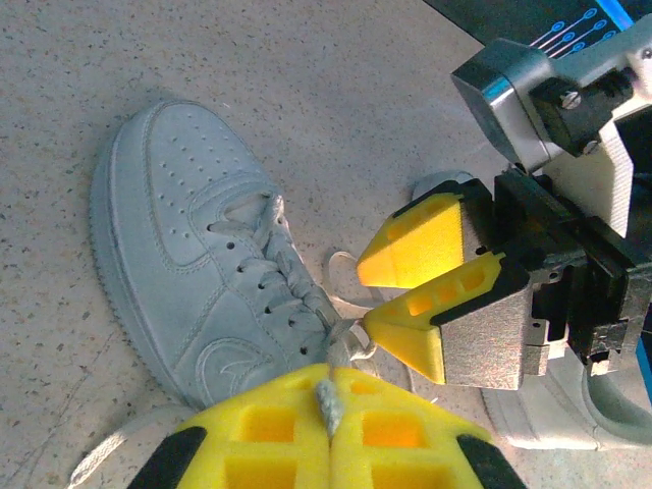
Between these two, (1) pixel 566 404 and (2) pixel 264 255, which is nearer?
(2) pixel 264 255

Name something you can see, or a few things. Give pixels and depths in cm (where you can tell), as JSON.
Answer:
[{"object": "shoe", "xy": [183, 265], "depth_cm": 19.6}, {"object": "lace", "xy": [327, 397]}]

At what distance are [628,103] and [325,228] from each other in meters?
0.224

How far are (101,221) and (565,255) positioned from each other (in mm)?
217

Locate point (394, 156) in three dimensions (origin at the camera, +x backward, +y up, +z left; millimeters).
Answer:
(-409, 90, -71)

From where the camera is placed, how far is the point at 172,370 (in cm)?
19.4

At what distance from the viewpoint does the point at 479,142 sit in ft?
1.734

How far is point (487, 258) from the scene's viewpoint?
15.7cm

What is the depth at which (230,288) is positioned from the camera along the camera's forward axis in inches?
7.60

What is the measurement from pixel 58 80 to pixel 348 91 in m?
0.249

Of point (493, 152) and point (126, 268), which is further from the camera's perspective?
point (493, 152)

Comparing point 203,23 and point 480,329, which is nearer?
point 480,329

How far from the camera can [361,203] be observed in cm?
35.9

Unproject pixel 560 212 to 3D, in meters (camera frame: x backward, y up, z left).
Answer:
(-0.163, 0.013, -0.097)

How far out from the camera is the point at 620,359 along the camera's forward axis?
154mm

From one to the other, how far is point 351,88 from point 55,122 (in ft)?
0.871

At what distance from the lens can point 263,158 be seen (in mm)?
307

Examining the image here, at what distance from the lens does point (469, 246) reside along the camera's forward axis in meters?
0.203
